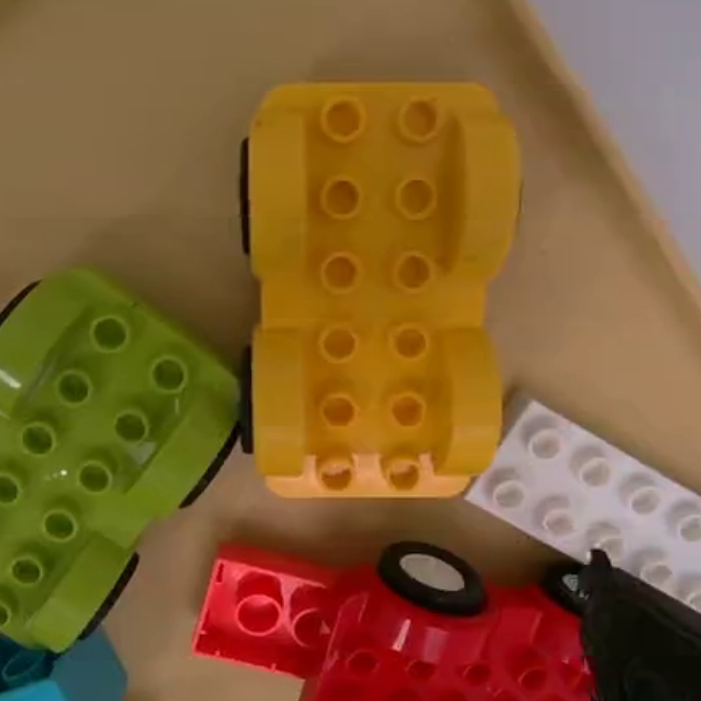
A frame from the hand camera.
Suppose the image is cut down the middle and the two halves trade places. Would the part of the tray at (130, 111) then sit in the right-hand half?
Yes.
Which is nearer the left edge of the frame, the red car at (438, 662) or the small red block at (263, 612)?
The small red block.
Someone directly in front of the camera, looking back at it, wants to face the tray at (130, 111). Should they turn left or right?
Right.
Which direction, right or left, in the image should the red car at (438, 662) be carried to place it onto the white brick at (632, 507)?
Right.
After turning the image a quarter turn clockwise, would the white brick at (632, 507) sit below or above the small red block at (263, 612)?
Below.
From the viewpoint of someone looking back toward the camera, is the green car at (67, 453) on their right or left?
Right.
